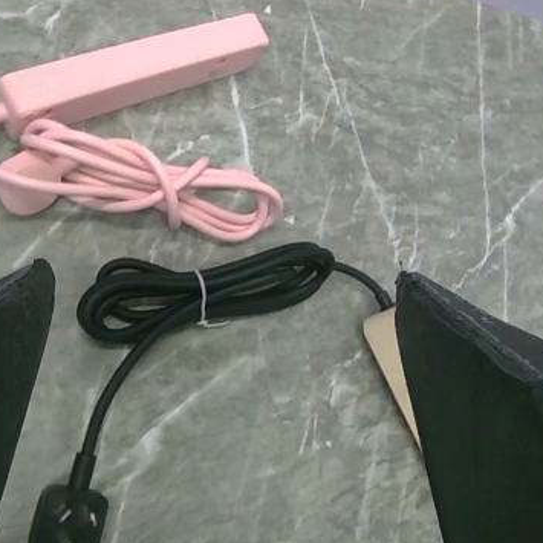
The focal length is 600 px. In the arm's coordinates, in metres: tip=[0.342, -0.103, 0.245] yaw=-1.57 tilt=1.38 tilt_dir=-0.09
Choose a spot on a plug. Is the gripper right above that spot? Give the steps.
Plug: at (69, 519)
Spot straight below the gripper: (64, 409)
Error right in the image ~ 0.007 m
Error up in the image ~ -0.056 m
Image right, in the arm's axes = (cos(yaw), sin(yaw)) = (cos(-1.57), sin(-1.57)) = (0.001, -1.000)
Image up, in the arm's axes = (-sin(yaw), cos(yaw)) = (1.000, 0.001)
Move = error right * image right + error up * image up = 0.007 * (0.001, -1.000) + (-0.056) * (1.000, 0.001) = (-0.056, -0.007) m
New position = tip + move = (0.342, -0.103) + (-0.056, -0.007) = (0.286, -0.110) m
Distance to move = sqrt((-0.056)**2 + (-0.007)**2) = 0.056 m
Lined up (within 0.02 m)? 0.056 >= 0.02, so no
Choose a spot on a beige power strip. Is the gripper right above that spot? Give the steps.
Beige power strip: at (378, 328)
Spot straight below the gripper: (64, 409)
Error right in the image ~ 0.197 m
Error up in the image ~ 0.064 m
Image right, in the arm's axes = (cos(yaw), sin(yaw)) = (cos(-1.57), sin(-1.57)) = (0.001, -1.000)
Image up, in the arm's axes = (-sin(yaw), cos(yaw)) = (1.000, 0.001)
Move = error right * image right + error up * image up = 0.197 * (0.001, -1.000) + 0.064 * (1.000, 0.001) = (0.064, -0.197) m
New position = tip + move = (0.342, -0.103) + (0.064, -0.197) = (0.406, -0.300) m
Distance to move = sqrt(0.064**2 + (-0.197)**2) = 0.207 m
Lined up (within 0.02 m)? 0.207 >= 0.02, so no
